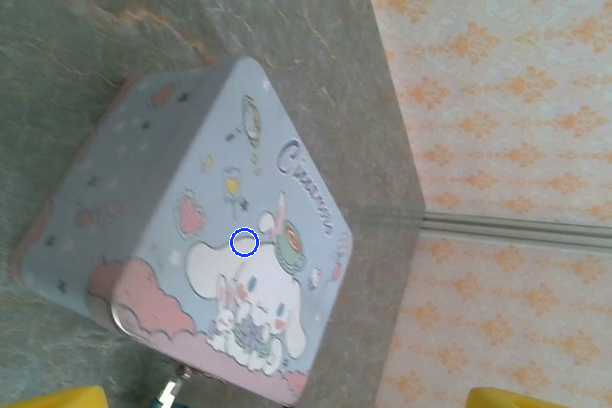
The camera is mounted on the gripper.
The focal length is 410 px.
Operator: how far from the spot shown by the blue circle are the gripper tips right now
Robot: about 4.3 inches
